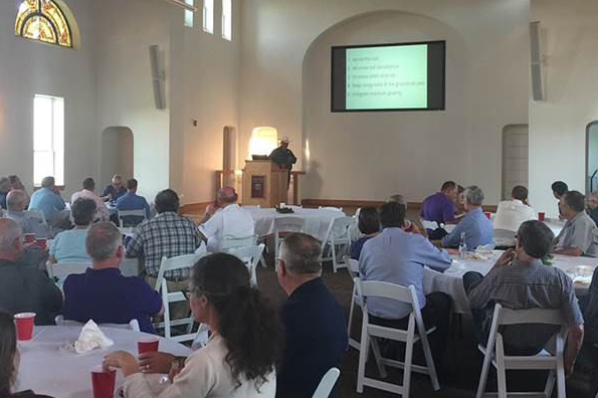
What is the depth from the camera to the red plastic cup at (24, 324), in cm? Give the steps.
Edge pixels: (24, 312), (24, 341)
Actual size parallel to the image plane: about 11.2 cm
Size in pixels = 341 - 312 = 29 px
Focal length: about 680 px
Depth = focal length * actual size / size in pixels = 680 * 11.2 / 29 = 262.6 cm
